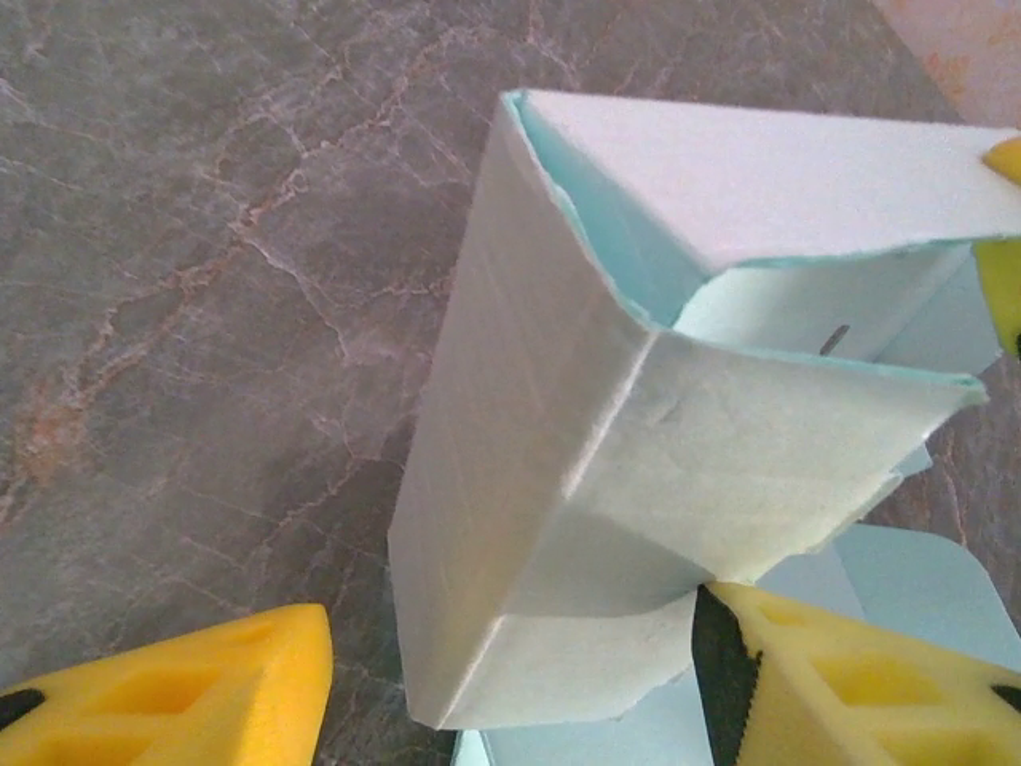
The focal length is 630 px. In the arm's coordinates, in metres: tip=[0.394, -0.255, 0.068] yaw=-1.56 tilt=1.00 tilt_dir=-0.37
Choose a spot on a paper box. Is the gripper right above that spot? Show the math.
Paper box: at (543, 481)
Where the gripper would land: (510, 616)
Gap right in the picture ~ -0.012 m (as if seen from straight overhead; perspective puts the point's pixel right of the landing spot)
Gap up in the picture ~ 0.012 m
Picture right, in the arm's axes = (cos(yaw), sin(yaw)) = (cos(-1.56), sin(-1.56)) = (0.011, -1.000)
Picture up, in the arm's axes = (-sin(yaw), cos(yaw)) = (1.000, 0.011)
Move = gap right * picture right + gap up * picture up = -0.012 * (0.011, -1.000) + 0.012 * (1.000, 0.011) = (0.012, 0.012) m
New position = tip + move = (0.394, -0.255) + (0.012, 0.012) = (0.406, -0.243) m
Distance to move = sqrt(0.012**2 + 0.012**2) = 0.017 m
Lined up (within 0.02 m)? 0.017 < 0.02, so yes
